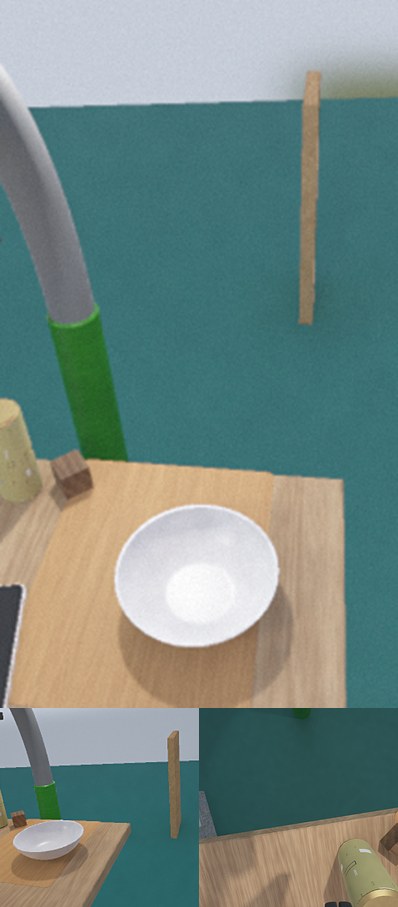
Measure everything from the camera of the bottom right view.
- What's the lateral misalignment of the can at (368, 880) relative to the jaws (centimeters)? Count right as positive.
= 4.3
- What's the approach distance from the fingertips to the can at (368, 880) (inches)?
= 3.9
